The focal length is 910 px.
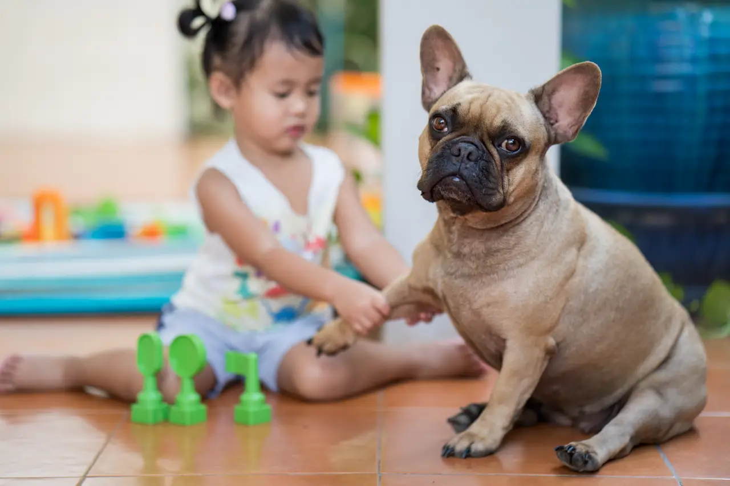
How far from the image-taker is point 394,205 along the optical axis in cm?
270

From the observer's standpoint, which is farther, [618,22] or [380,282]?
[618,22]

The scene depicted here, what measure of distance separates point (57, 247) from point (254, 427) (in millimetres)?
2224

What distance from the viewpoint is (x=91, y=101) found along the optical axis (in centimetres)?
757

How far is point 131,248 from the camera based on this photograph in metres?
3.91

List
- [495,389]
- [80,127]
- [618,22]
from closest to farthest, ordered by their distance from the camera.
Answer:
1. [495,389]
2. [618,22]
3. [80,127]

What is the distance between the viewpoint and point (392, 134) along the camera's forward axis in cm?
268

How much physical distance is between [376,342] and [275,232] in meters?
0.42

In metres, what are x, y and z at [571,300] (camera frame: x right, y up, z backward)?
(0.40, -0.11, -1.78)

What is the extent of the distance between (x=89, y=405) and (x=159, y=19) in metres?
5.90

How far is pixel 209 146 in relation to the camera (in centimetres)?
758

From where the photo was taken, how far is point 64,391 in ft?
7.50

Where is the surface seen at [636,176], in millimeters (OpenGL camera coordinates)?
(943, 232, -3156)

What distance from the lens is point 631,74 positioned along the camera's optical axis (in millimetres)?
3119

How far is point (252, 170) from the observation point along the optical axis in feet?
7.82

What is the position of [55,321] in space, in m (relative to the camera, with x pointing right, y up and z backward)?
(-1.10, -0.28, -3.22)

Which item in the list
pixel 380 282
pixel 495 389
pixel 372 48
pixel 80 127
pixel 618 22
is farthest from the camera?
pixel 80 127

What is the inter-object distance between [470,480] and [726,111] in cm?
196

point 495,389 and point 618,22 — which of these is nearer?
point 495,389

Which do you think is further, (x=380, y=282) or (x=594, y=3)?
(x=594, y=3)

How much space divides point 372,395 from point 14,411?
844 millimetres

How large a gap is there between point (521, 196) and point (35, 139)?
6680 millimetres

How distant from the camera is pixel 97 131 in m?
7.74
